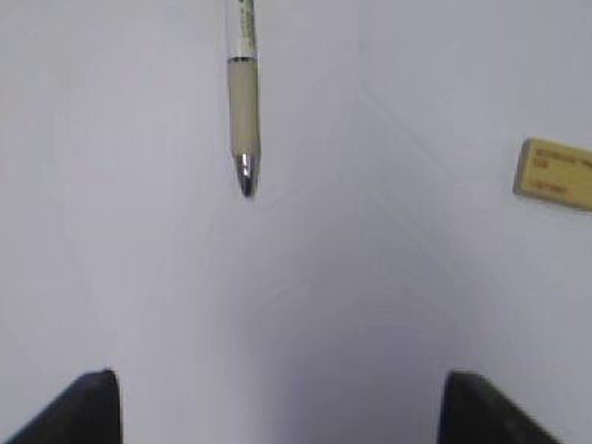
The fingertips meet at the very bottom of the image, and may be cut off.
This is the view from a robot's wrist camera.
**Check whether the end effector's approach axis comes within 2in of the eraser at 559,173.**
No.

